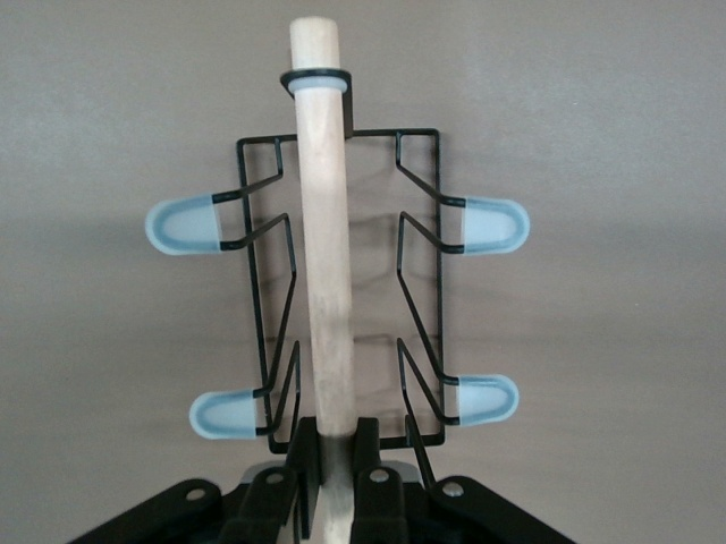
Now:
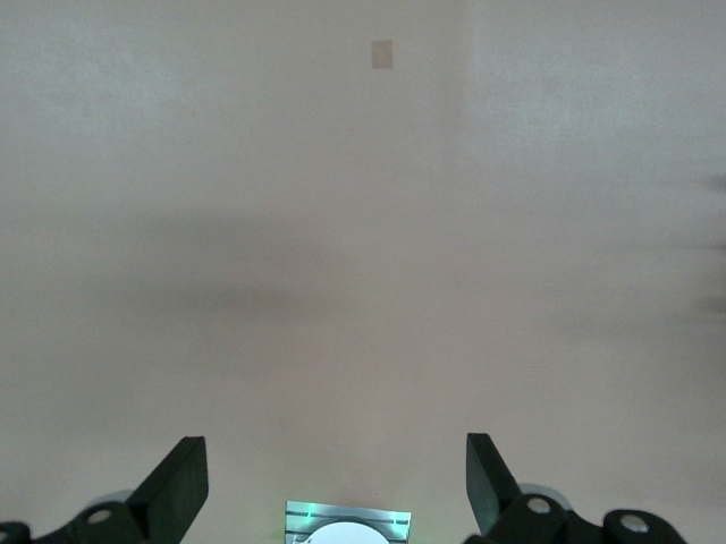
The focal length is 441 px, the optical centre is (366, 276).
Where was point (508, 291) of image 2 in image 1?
[544, 454]
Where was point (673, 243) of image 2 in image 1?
out of view
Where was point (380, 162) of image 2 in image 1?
hidden
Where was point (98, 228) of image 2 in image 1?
out of view
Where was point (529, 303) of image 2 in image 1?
[578, 470]
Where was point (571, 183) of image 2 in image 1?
[643, 277]
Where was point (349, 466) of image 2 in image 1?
out of view
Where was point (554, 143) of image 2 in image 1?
[612, 213]
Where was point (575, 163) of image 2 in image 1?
[650, 245]
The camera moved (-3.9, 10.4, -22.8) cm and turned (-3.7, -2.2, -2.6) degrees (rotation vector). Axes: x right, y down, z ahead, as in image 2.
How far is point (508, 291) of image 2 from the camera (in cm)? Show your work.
In image 1: (544, 454)
Lens distortion: small
Corrected for the turn = (544, 454) rotated by (3.7, 2.2, 2.6) degrees = (552, 432)
Disparity in y = 432 - 291 = 141 px
Pixels from centre = 432 - 276 = 156 px
Depth = (focal length · move down - pixels from centre · move ahead) / disparity = (441 · 10.4 - 156 · (-22.8)) / 141 = (4586.4 - (-3556.8)) / 141 = 8143.2 / 141 = 57.8 cm
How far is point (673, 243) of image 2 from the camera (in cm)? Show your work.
In image 1: out of view, so can't triangulate
Depth ≈ 54.6 cm
